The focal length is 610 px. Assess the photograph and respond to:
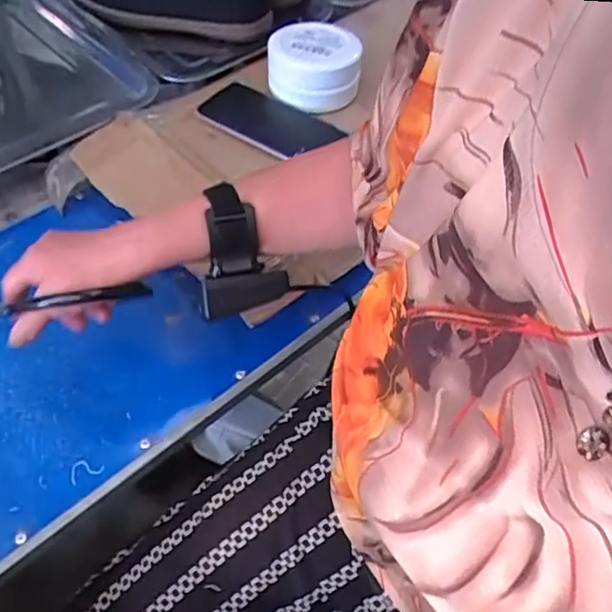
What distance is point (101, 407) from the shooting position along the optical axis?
51.9 cm

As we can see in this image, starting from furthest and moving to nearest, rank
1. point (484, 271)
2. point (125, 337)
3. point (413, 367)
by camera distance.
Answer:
point (125, 337) > point (413, 367) > point (484, 271)

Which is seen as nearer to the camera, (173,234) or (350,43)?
(173,234)

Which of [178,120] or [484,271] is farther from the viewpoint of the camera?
[178,120]

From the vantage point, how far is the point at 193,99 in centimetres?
68.6

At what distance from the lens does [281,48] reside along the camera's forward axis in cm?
65.2

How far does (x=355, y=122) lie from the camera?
68.7 centimetres

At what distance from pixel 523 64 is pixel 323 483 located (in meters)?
0.332

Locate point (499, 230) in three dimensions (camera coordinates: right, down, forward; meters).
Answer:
(0.076, -0.029, 0.238)

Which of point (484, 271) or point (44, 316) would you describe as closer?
point (484, 271)

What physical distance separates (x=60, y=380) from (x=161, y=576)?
18.6 cm

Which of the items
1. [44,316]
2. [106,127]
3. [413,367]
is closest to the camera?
[413,367]

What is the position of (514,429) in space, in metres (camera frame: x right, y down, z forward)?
(0.087, 0.051, 0.253)

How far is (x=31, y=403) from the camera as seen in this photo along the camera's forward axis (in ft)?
1.682

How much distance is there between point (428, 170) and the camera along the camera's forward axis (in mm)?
284

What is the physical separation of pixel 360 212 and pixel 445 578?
0.216 metres

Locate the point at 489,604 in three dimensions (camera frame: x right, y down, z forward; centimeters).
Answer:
(7.9, 12.8, 26.2)

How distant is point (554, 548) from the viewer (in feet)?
0.796

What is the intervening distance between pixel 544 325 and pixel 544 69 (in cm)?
9.4

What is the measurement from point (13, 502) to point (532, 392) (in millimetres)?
394

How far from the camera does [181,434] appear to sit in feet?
1.635

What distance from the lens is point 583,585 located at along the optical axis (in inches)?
9.29

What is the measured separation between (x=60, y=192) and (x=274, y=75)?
26.2 centimetres
